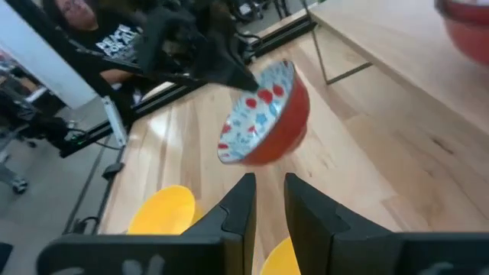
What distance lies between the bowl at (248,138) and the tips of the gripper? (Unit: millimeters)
Around 171 mm
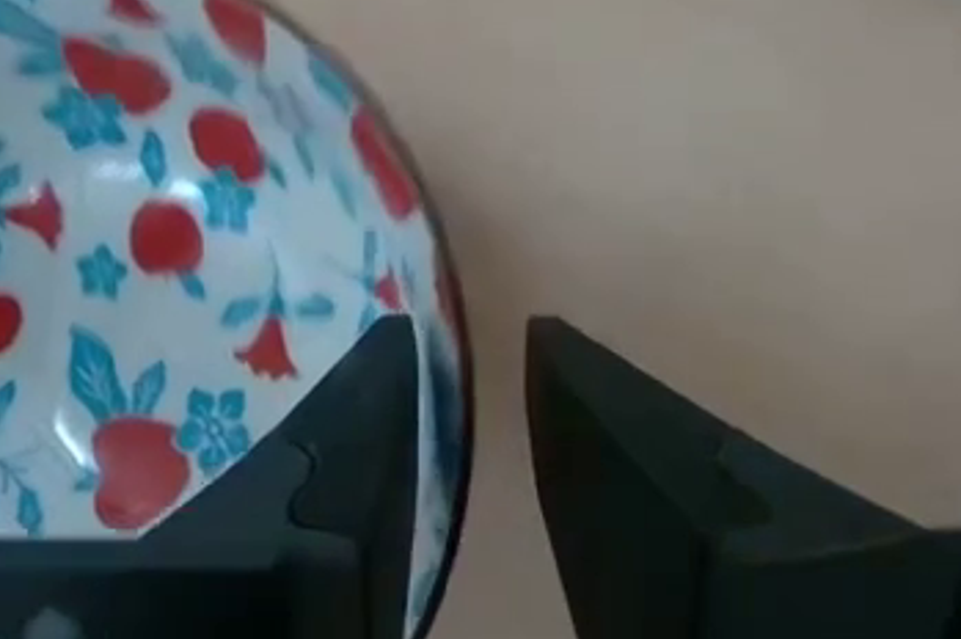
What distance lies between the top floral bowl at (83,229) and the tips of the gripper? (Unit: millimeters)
Around 75 mm
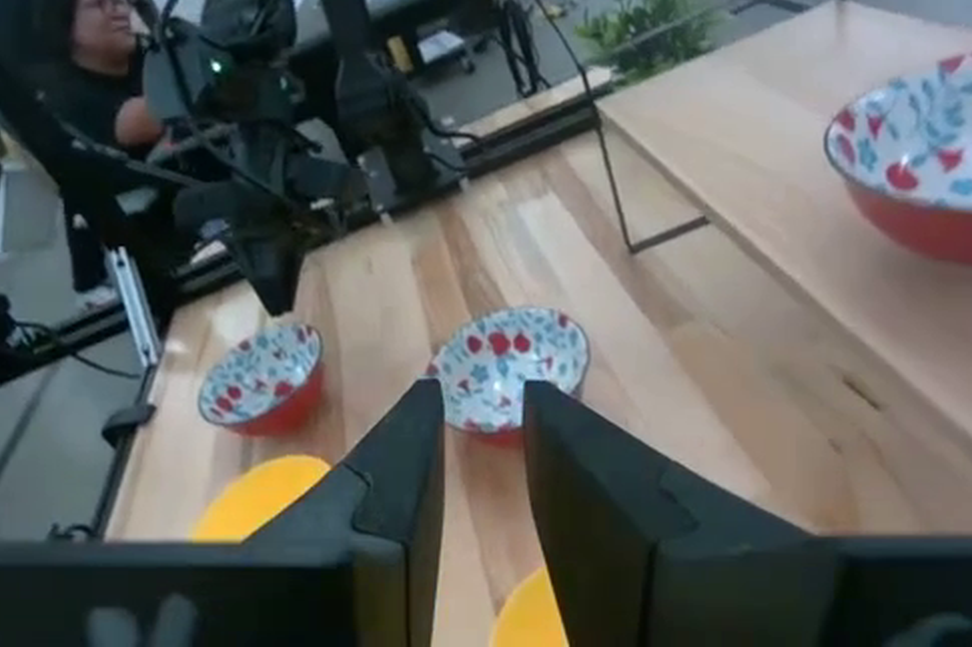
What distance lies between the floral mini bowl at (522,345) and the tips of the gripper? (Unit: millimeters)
Around 399 mm
